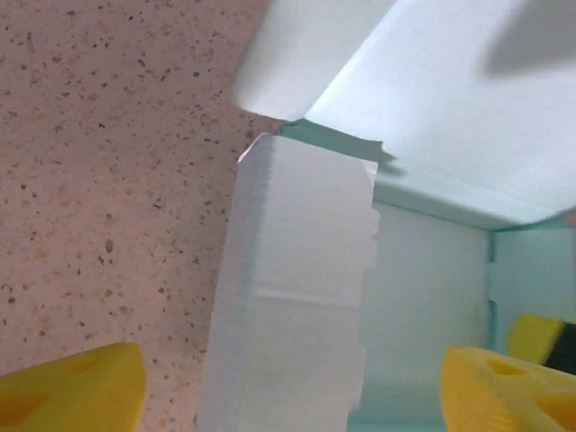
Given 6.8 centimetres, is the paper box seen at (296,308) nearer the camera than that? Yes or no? no
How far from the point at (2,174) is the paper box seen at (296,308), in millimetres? 134 millimetres
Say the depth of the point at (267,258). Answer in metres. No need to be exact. 0.13 metres
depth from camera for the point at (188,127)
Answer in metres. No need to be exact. 0.21 metres
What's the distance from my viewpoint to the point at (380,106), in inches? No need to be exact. 5 inches
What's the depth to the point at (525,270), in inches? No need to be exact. 8 inches
